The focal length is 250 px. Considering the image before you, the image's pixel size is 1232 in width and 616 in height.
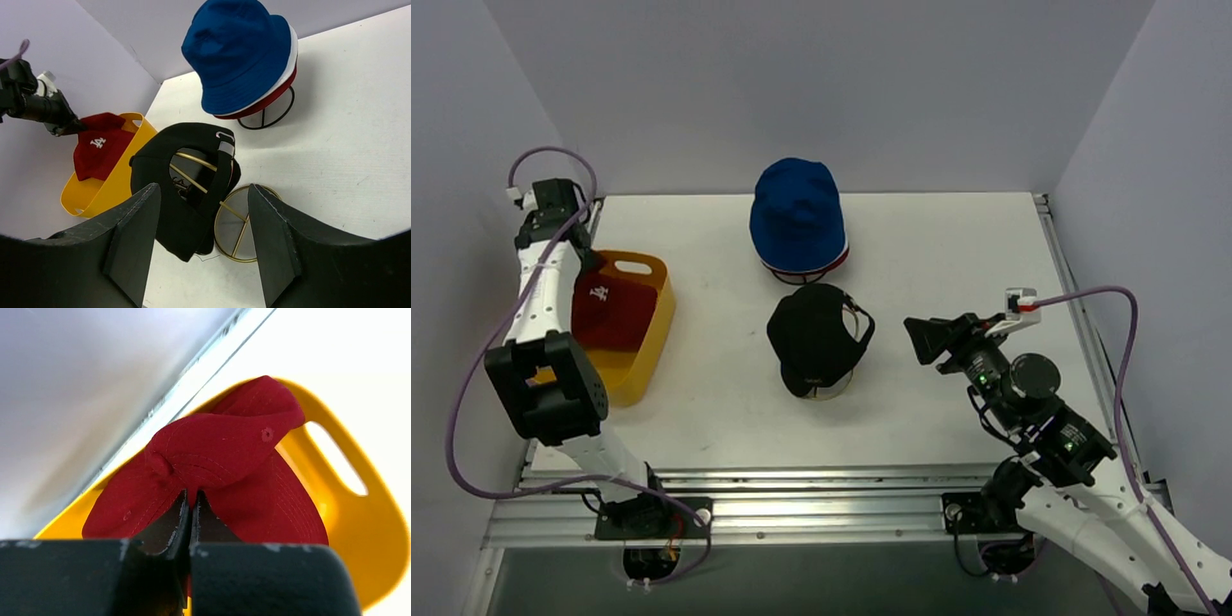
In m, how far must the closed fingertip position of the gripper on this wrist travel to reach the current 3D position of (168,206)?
0.138

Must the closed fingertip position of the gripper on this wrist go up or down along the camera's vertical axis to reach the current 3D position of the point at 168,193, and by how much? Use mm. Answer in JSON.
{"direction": "down", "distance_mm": 25}

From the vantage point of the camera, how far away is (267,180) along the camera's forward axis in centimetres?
47.9

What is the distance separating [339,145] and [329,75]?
0.179 metres

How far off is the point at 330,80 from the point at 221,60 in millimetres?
249

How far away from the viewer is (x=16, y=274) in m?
0.044

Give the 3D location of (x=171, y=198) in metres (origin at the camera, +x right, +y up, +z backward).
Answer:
(-0.036, -0.049, -0.274)

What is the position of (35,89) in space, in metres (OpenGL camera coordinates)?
(-0.366, 0.137, -0.543)

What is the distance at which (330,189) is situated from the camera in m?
0.400

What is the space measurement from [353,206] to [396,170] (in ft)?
0.260

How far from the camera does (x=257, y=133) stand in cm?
55.9

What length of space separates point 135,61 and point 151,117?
0.807ft

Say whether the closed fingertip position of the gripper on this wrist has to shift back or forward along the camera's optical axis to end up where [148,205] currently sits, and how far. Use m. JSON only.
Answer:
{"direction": "back", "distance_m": 0.026}

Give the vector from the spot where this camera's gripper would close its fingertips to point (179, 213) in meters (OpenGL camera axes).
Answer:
(-0.024, -0.046, -0.123)

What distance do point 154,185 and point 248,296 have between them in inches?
13.01

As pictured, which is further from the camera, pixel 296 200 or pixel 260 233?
pixel 296 200

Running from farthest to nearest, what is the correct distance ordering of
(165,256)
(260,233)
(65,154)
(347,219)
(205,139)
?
(65,154) → (165,256) → (347,219) → (205,139) → (260,233)

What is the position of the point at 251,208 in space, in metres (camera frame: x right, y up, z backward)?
(0.024, -0.028, -0.129)

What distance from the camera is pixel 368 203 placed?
358mm

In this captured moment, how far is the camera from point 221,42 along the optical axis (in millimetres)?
411

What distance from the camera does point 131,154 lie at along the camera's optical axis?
0.630m

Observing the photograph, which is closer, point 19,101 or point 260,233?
point 260,233

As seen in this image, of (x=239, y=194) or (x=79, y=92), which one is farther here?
(x=79, y=92)

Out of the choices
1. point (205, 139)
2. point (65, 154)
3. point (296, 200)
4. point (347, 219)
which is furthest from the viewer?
point (65, 154)

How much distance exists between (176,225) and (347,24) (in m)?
0.608

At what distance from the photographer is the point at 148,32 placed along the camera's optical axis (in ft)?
2.708

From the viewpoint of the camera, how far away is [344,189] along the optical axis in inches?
15.23
